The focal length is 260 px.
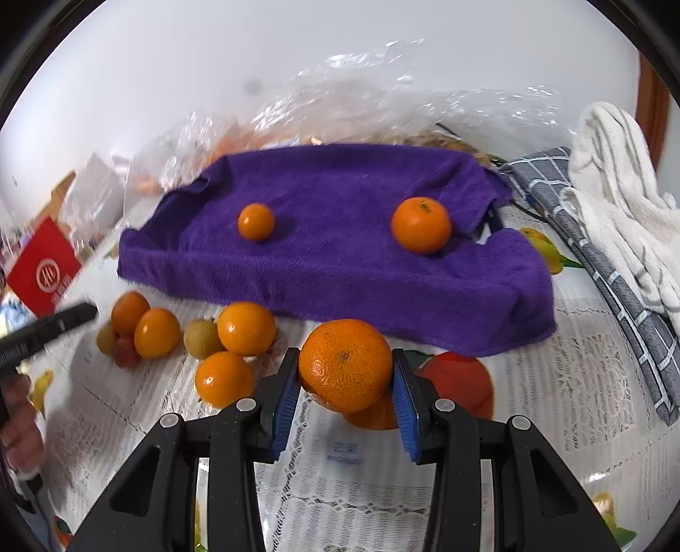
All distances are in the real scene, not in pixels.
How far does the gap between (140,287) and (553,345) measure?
1.145 ft

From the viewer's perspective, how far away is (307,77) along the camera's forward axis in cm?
28.5

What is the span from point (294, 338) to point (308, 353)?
55 millimetres

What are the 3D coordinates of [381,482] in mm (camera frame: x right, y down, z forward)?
(17, 91, 98)

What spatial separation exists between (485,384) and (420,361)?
40 millimetres

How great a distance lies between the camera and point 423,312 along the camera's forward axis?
0.135 m

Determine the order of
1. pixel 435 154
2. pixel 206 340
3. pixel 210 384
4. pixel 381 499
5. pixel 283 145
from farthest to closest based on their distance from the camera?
1. pixel 283 145
2. pixel 435 154
3. pixel 206 340
4. pixel 210 384
5. pixel 381 499

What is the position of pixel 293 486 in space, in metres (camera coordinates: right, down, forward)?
(-0.025, 0.096, 0.099)

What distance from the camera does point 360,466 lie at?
105 millimetres

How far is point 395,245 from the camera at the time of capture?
19.2 cm

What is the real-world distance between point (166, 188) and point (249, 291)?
319mm

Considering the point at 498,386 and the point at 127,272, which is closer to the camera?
the point at 498,386

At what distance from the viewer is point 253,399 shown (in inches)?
3.06

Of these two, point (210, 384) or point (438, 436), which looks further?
point (210, 384)

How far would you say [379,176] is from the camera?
267mm

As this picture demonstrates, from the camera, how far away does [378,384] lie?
0.098m

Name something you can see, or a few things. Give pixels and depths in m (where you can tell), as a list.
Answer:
- fruit-printed lace tablecloth (553, 425)
- white towel (616, 191)
- large orange mandarin (345, 365): 0.096 m
- grey checked cloth (595, 255)
- red box (43, 267)
- purple towel (340, 262)

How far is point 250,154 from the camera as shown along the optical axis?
0.989 feet
